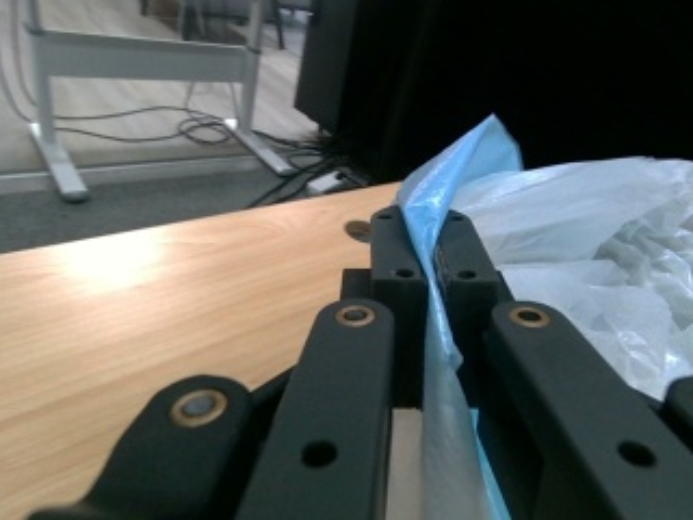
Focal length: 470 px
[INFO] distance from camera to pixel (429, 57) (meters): 1.5
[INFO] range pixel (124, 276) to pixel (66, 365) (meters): 0.1
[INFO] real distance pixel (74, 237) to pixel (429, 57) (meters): 1.2
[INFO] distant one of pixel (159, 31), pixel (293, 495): pixel (159, 31)
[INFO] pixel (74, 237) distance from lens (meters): 1.4
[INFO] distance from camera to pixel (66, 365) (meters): 0.3
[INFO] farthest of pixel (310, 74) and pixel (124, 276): pixel (310, 74)
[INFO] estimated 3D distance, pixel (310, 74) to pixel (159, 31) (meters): 1.6
